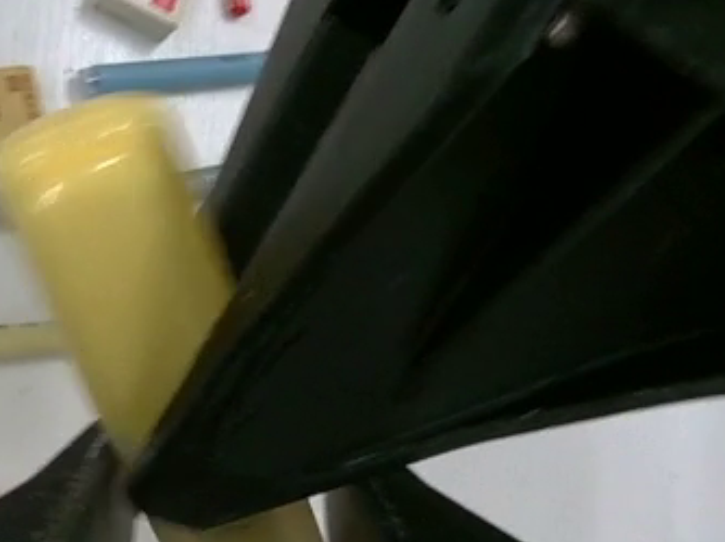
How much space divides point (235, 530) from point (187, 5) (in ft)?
0.854

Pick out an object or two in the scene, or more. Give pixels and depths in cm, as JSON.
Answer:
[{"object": "blue pen", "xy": [172, 74], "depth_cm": 31.7}]

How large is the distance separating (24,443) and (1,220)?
0.077m

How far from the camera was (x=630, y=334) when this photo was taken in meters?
0.111

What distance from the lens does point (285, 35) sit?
124 millimetres

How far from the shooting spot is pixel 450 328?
10.3 centimetres

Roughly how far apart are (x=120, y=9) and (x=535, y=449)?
0.870 feet

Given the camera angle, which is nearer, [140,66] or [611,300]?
[611,300]

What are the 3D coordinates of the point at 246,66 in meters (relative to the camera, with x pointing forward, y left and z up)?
(0.337, 0.046, 0.080)

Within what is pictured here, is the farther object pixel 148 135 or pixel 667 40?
pixel 148 135

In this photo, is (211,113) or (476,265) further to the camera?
(211,113)

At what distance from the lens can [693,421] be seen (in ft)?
1.564

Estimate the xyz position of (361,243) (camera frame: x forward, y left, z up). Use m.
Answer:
(0.093, 0.000, 0.003)

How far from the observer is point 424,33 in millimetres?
88

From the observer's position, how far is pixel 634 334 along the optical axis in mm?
111

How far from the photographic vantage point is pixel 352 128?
95mm

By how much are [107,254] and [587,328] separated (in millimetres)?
58

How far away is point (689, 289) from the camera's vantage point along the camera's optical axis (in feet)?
0.357
